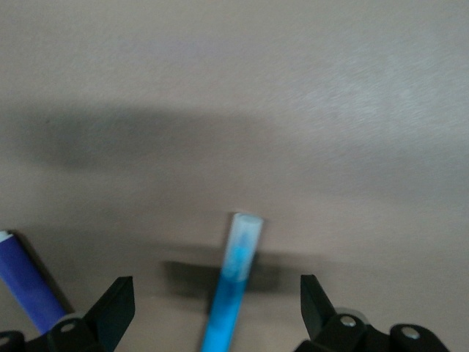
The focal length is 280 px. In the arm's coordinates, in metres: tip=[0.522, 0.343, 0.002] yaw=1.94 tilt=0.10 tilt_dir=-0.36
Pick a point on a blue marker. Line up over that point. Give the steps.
Blue marker: at (246, 225)
Spot straight below the gripper: (217, 280)
Error right in the picture ≈ 0.017 m
Error up in the picture ≈ 0.034 m
Picture right, in the arm's axes = (cos(yaw), sin(yaw)) = (cos(1.94), sin(1.94)) = (-0.361, 0.933)
Picture up, in the arm's axes = (-sin(yaw), cos(yaw)) = (-0.933, -0.361)
Move = error right * picture right + error up * picture up = 0.017 * (-0.361, 0.933) + 0.034 * (-0.933, -0.361) = (-0.038, 0.004) m
Goal = tip + move = (0.522, 0.343) + (-0.038, 0.004) = (0.484, 0.347) m
Distance to move = sqrt((-0.038)^2 + 0.004^2) = 0.038 m
Lined up already (within 0.02 m)? 0.038 >= 0.02, so no
